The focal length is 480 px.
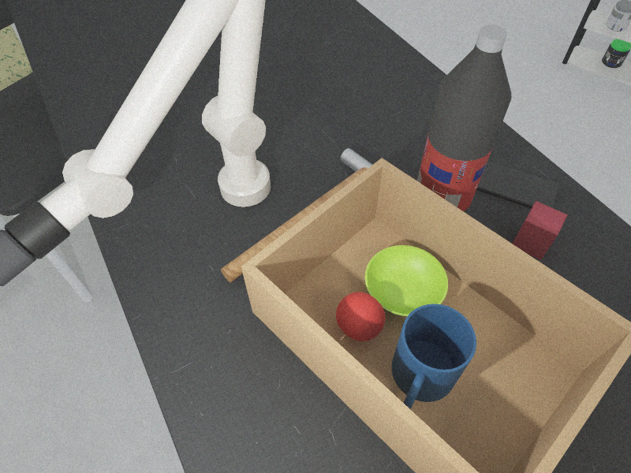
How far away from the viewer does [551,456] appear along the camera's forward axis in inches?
17.93

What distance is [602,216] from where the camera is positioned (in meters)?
0.78

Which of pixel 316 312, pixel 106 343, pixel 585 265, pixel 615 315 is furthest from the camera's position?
pixel 106 343

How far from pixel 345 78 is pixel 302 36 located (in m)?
0.18

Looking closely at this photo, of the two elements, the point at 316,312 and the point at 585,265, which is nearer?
the point at 316,312

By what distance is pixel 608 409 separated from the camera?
597mm

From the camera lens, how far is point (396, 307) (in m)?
0.67

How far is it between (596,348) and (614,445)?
0.375 ft

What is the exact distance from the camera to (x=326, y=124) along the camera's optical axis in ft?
2.99

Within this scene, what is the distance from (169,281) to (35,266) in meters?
1.10

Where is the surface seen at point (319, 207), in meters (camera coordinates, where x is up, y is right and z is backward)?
(0.038, 0.006, -0.637)

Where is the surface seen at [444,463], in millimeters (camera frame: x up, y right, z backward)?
(-219, 124, -466)

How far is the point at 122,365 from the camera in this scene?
136.9 cm

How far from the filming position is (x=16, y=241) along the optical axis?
0.58m

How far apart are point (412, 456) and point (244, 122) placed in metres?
0.47

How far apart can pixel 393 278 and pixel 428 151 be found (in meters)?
0.19

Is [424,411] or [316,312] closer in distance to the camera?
[424,411]

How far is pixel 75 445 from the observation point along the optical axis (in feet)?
4.08

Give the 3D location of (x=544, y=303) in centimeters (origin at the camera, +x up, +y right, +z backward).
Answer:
(-8.4, 28.6, -60.3)

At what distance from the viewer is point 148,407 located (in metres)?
1.30

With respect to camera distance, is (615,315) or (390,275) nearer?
(615,315)

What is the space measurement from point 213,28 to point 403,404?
469 millimetres

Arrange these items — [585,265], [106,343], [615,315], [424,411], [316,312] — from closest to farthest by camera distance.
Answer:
[615,315] < [424,411] < [316,312] < [585,265] < [106,343]
